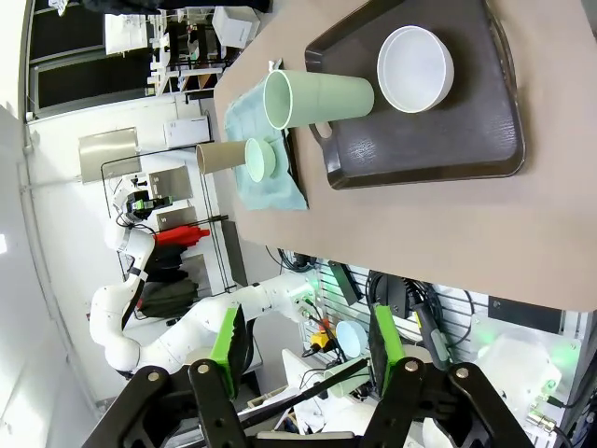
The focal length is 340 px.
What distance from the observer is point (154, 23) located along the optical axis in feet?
8.125

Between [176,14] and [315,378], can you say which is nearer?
[315,378]

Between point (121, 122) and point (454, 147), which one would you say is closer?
point (454, 147)

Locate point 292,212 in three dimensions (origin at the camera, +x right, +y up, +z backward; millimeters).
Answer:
(-19, 48, -864)

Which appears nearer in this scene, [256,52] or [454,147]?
[454,147]

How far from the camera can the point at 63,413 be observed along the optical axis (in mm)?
2660

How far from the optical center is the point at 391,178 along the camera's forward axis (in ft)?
1.679

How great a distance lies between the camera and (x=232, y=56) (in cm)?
279.5

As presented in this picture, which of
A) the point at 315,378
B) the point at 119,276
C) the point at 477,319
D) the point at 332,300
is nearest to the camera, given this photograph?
the point at 477,319

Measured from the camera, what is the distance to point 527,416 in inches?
16.95

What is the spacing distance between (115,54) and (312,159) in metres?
3.834

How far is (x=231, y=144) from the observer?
92.1 centimetres

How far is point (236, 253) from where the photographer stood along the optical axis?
4324 mm

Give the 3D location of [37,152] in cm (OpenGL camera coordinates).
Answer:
(-304.9, 91.5, -303.2)

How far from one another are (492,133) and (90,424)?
5085mm

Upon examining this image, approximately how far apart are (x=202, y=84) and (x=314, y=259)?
277.2 centimetres

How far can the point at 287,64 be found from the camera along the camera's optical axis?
0.711m

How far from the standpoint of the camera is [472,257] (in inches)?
16.90

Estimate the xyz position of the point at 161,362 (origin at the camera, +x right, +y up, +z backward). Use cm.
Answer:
(-46.1, -43.8, -101.2)

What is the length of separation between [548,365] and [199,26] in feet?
10.598

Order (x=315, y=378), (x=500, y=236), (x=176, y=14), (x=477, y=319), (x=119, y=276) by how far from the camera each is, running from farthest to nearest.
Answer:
(x=119, y=276)
(x=176, y=14)
(x=315, y=378)
(x=477, y=319)
(x=500, y=236)

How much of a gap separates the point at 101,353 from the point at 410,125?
473.8 centimetres

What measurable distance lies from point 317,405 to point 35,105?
409.9cm
